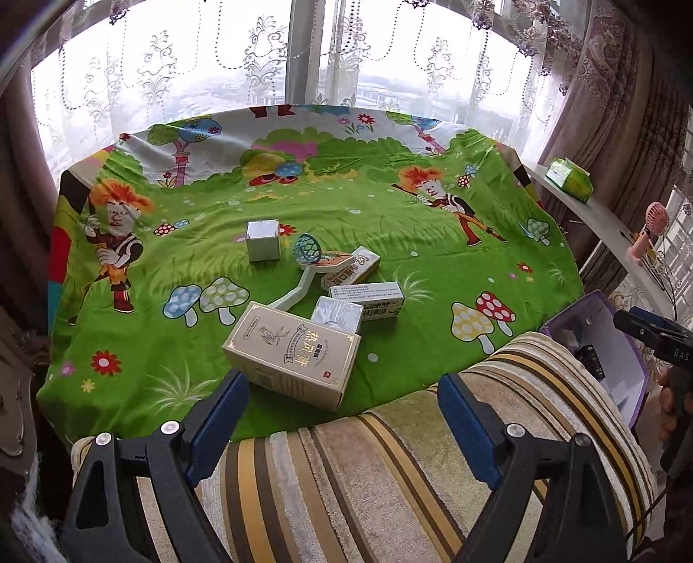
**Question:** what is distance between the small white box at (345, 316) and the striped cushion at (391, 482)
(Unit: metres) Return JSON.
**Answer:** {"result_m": 0.138}

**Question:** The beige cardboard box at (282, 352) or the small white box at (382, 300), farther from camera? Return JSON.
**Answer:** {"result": "small white box"}

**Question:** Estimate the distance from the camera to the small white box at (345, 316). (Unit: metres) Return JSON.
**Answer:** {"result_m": 0.226}

